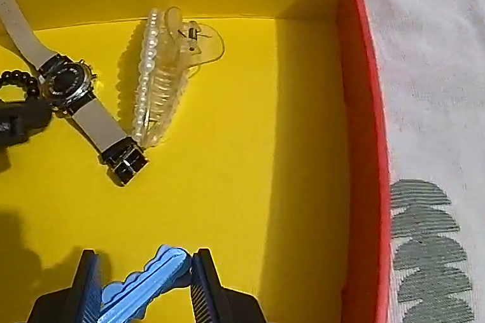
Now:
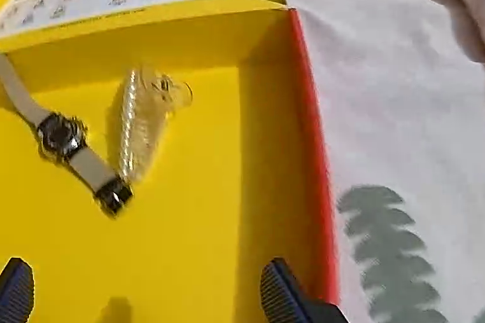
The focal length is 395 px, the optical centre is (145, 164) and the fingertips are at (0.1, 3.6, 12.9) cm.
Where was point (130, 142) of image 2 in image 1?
[146, 96]
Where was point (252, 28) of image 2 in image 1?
out of view
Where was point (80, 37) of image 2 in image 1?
out of view
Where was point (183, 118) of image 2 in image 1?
[210, 74]
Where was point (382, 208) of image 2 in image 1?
[428, 209]
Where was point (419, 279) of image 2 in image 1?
[456, 295]
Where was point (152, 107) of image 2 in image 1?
[175, 57]
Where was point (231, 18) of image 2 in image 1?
out of view
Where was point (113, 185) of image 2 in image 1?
[123, 148]
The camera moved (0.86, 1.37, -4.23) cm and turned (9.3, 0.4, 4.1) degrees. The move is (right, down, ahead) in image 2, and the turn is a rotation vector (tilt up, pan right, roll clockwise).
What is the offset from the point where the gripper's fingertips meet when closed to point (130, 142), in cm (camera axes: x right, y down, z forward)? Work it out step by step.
Match in image 1: (146, 96)
Lens distortion: small
Without the rotation = (146, 96) rotated by (-9.3, -0.4, -4.1) degrees = (141, 161)
Parallax in y = 161 - 142 = 19 px
Pixels from centre = 161 - 164 = -3 px
Depth = (focal length * move down - pixels from centre * move ahead) / parallax = (395 * 1.37 - (-3) * (-4.23)) / 19 = (541.15 - 12.69) / 19 = 528.46 / 19 = 27.8 cm
Right of the camera = (x - centre x) * depth / focal length = (130 - 145) * 27.8 / 395 = -1.1 cm
Down from the camera = (y - centre y) * depth / focal length = (142 - 164) * 27.8 / 395 = -1.5 cm
Offset = (right, down, depth) - fingertips = (-1.1, -1.5, 27.8) - (0.1, 3.6, 12.9) = (-1.2, -5.1, 14.9) cm
Would the fingertips close on that exact spot? no
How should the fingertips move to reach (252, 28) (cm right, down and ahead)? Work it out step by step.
Match in image 1: out of view, so can't triangulate
Depth ≈ 27.7 cm
Right of the camera ≈ 8.1 cm
Down from the camera ≈ -10.3 cm
Offset = (right, down, depth) - fingertips = (8.1, -10.3, 27.7) - (0.1, 3.6, 12.9) = (8.0, -13.9, 14.8) cm
Would the fingertips close on that exact spot? no
